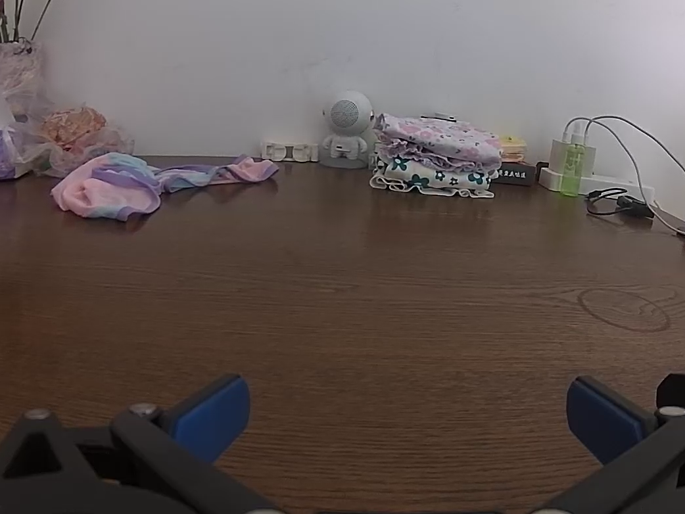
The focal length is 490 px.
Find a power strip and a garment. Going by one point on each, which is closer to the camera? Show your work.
Power strip: at (549, 179), depth ~ 82.3 cm
Garment: at (403, 176), depth ~ 66.0 cm
Comparison: 66.0 < 82.3
Closer: garment
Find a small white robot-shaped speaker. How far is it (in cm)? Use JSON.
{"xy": [349, 114], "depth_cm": 78.3}
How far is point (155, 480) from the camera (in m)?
0.067
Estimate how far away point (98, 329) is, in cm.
24.7
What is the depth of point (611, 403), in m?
0.109
